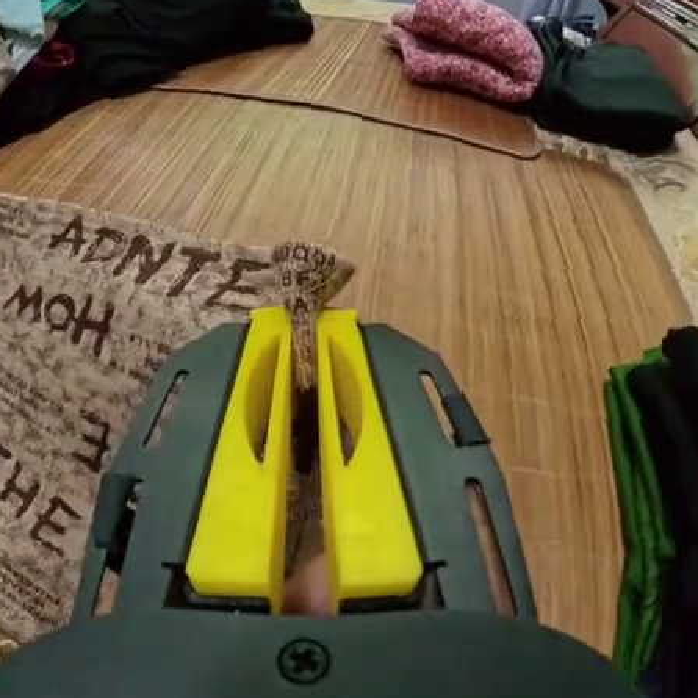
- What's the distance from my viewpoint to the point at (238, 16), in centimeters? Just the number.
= 65.8
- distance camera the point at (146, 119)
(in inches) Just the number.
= 21.4
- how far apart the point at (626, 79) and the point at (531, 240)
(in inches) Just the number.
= 20.6
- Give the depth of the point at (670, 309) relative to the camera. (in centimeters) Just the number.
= 46.2
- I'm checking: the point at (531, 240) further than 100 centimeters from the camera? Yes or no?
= no
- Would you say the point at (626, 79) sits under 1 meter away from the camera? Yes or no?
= yes
